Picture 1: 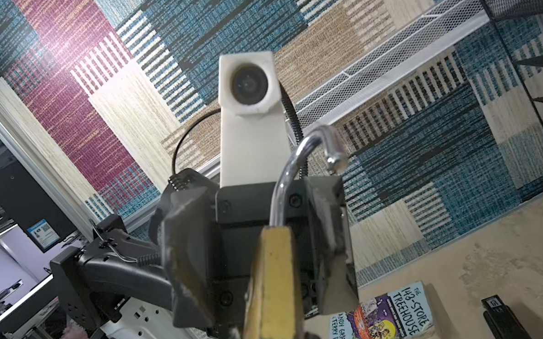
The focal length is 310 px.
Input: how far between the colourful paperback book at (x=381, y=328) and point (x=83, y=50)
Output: 30.4 inches
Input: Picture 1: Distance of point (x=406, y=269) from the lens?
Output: 25.4 inches
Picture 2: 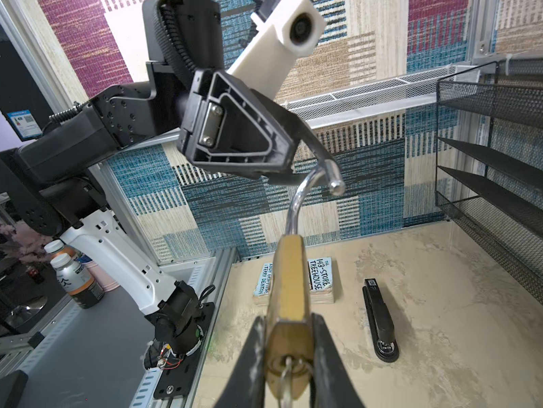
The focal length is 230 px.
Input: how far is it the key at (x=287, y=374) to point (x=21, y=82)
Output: 39.2 inches
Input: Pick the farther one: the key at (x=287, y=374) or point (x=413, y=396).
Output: Point (x=413, y=396)
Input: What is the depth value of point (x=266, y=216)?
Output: 29.8 inches
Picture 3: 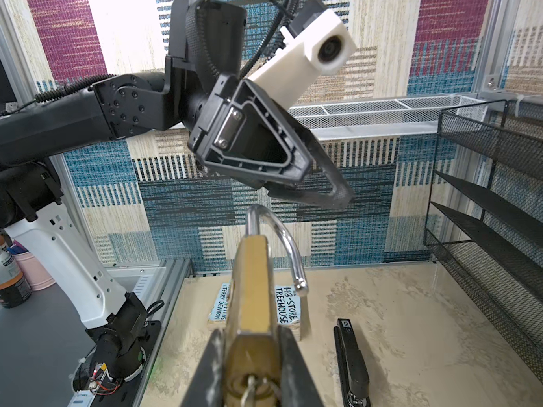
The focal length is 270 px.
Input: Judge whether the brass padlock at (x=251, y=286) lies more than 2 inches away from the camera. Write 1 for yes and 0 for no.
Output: 1
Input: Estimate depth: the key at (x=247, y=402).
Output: 2.6 inches
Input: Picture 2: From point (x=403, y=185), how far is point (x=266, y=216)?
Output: 17.3 inches
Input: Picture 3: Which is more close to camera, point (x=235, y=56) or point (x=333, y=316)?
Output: Point (x=235, y=56)
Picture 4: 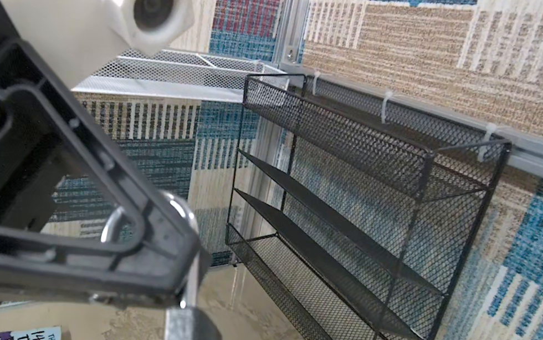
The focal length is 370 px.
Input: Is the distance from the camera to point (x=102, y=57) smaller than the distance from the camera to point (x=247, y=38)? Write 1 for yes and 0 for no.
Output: 1
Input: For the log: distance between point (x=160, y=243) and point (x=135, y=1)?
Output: 3.8 inches
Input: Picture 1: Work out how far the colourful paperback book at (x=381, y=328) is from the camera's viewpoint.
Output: 20.9 inches
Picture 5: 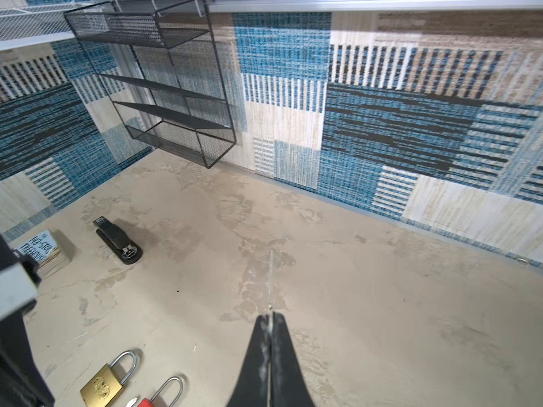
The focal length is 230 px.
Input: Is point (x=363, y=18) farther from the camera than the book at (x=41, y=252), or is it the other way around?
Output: The book at (x=41, y=252)
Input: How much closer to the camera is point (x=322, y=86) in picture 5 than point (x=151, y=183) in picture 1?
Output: 10.3 inches
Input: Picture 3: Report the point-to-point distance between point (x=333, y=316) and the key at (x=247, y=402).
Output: 23.0 inches
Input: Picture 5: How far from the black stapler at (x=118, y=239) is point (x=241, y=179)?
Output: 12.9 inches
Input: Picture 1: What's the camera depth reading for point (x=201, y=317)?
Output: 5.3 inches
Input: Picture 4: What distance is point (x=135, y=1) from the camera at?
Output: 5.4 inches
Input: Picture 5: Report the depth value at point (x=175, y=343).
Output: 14.7 inches
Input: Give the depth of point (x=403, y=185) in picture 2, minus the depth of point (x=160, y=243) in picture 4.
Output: 23.2 inches
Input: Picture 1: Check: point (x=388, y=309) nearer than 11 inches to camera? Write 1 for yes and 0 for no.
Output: 0
